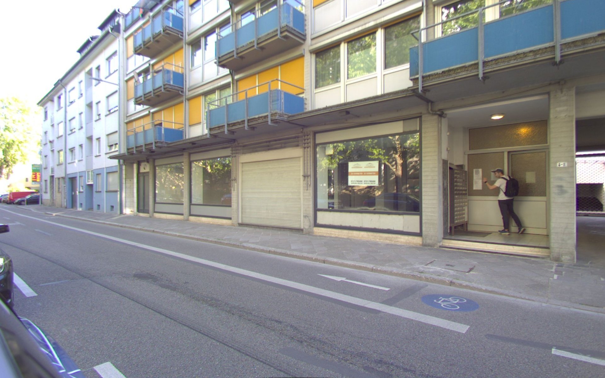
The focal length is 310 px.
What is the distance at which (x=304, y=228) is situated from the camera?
10.6m

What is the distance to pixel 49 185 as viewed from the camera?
120ft

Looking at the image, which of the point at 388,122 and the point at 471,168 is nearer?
the point at 388,122

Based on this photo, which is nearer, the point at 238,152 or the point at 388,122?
the point at 388,122

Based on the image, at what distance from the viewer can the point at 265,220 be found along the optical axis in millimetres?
12050

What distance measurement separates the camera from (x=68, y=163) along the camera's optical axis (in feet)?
102

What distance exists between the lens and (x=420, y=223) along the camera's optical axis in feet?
26.7

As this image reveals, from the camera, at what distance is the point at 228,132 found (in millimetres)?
11267

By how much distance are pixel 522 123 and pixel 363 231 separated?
5.24 metres

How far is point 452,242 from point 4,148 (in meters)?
100

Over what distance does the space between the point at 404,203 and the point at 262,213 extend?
316 inches

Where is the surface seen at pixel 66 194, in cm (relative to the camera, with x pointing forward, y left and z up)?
(3137, 2303, -67)

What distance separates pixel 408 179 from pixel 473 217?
7.08 meters

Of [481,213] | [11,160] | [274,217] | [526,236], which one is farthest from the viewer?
[11,160]

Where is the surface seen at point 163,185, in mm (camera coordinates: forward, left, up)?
(18851, 8058, 158)

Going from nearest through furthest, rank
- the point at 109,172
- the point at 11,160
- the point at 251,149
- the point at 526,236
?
the point at 526,236, the point at 251,149, the point at 109,172, the point at 11,160

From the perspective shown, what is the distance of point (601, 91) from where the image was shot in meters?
6.24

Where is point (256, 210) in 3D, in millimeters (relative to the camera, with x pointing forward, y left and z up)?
(12379, 1617, -859)

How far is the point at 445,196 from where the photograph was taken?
26.1 ft

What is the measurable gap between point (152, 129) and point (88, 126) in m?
12.6

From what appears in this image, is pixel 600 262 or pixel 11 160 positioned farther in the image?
pixel 11 160

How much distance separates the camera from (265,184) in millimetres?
12055

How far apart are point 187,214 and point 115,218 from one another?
759 centimetres
